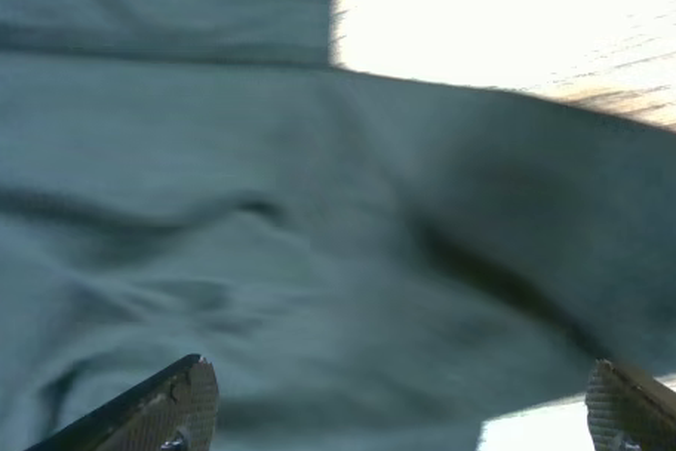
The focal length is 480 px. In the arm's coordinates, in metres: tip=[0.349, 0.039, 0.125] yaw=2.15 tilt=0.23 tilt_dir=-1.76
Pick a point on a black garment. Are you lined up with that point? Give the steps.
Black garment: at (402, 244)
Where the gripper would land: (451, 207)
Offset right in the picture: about -0.023 m
Offset up in the picture: about -0.019 m
Picture right, in the arm's axes = (cos(yaw), sin(yaw)) = (cos(2.15), sin(2.15)) = (-0.547, 0.837)
Picture up, in the arm's axes = (-sin(yaw), cos(yaw)) = (-0.837, -0.547)
Move = offset right * picture right + offset up * picture up = -0.023 * (-0.547, 0.837) + (-0.019) * (-0.837, -0.547) = (0.028, -0.009) m
Target = tip + move = (0.349, 0.039) + (0.028, -0.009) = (0.377, 0.030) m
Length of the move = sqrt(0.028^2 + (-0.009)^2) = 0.029 m
Lined up (within 0.02 m)? 0.029 >= 0.02, so no
